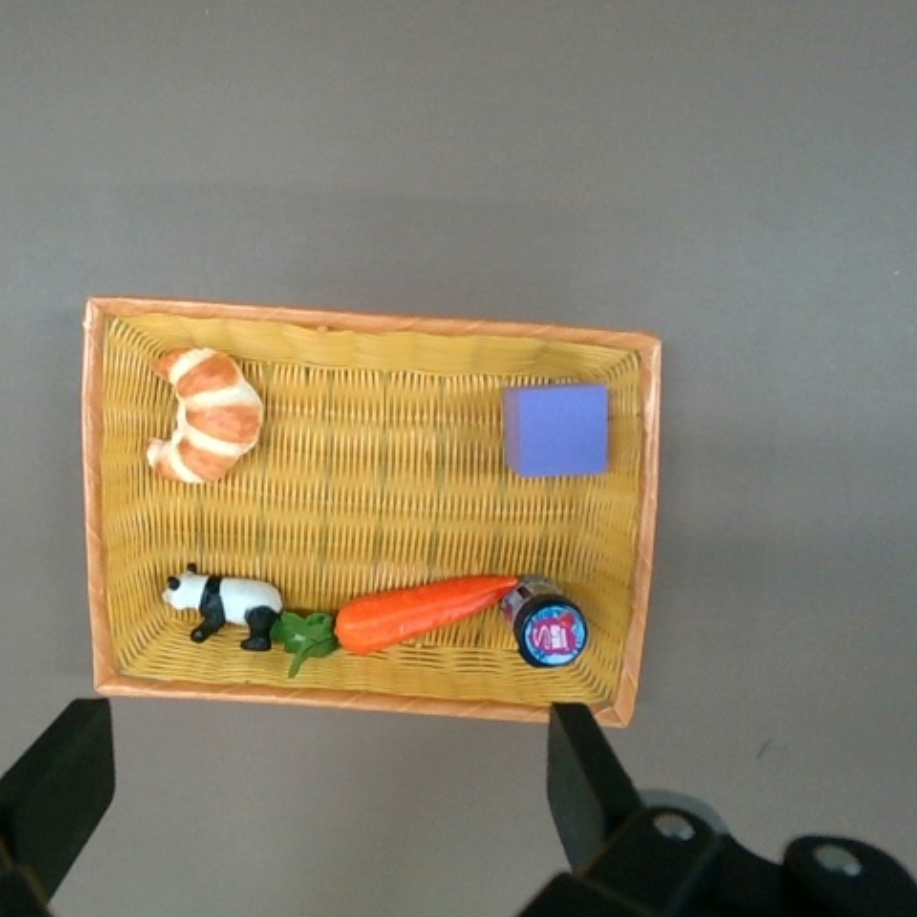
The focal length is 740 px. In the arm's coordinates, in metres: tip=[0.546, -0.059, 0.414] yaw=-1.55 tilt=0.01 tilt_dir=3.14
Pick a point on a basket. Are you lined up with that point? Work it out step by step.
Basket: pixel (377, 486)
Going straight down, the gripper lands at: (364, 493)
Gap right in the picture ≈ 0.010 m
Gap up in the picture ≈ 0.006 m
Picture right, in the arm's axes = (cos(yaw), sin(yaw)) = (cos(-1.55), sin(-1.55)) = (0.021, -1.000)
Picture up, in the arm's axes = (-sin(yaw), cos(yaw)) = (1.000, 0.021)
Move = gap right × picture right + gap up × picture up = 0.010 × (0.021, -1.000) + 0.006 × (1.000, 0.021) = (0.006, -0.010) m
New position = tip + move = (0.546, -0.059) + (0.006, -0.010) = (0.552, -0.069) m
Length of the move = √(0.006² + (-0.010)²) = 0.012 m
Lined up (within 0.02 m)? 0.012 < 0.02, so yes
